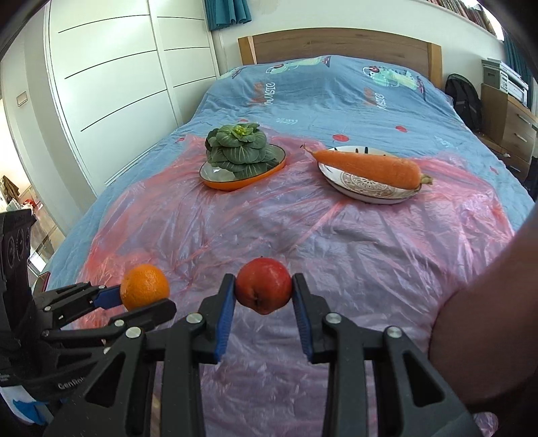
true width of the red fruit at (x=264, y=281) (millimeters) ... 31
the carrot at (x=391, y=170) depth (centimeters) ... 27
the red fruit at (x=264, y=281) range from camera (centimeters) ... 10
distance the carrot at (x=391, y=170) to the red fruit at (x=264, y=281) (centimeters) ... 28
